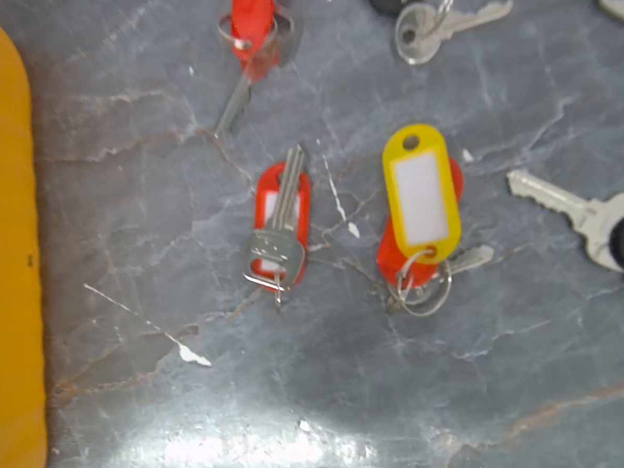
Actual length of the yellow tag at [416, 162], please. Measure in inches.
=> 1.9 inches, roughly.
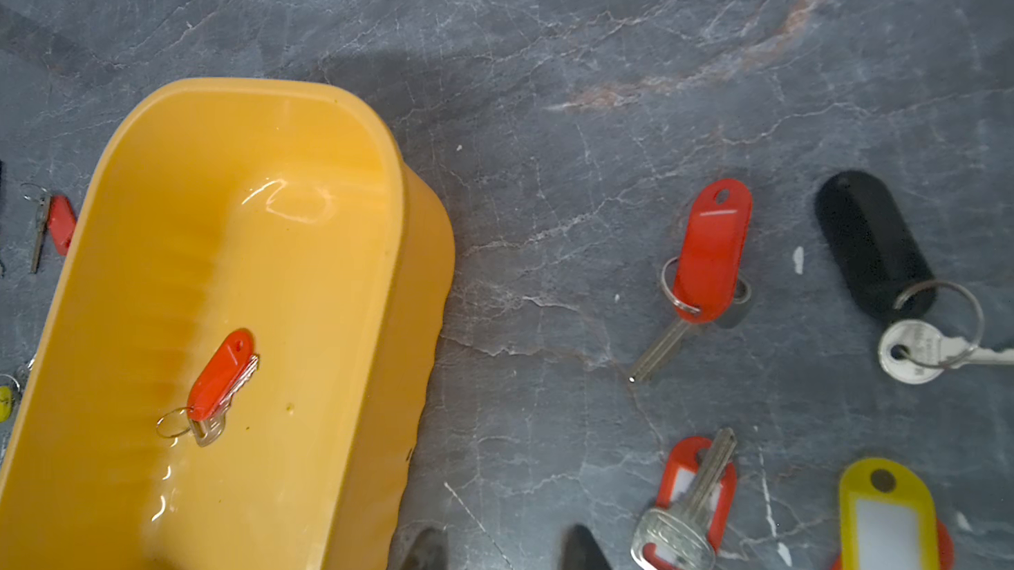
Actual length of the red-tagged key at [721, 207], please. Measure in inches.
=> 1.9 inches, roughly.
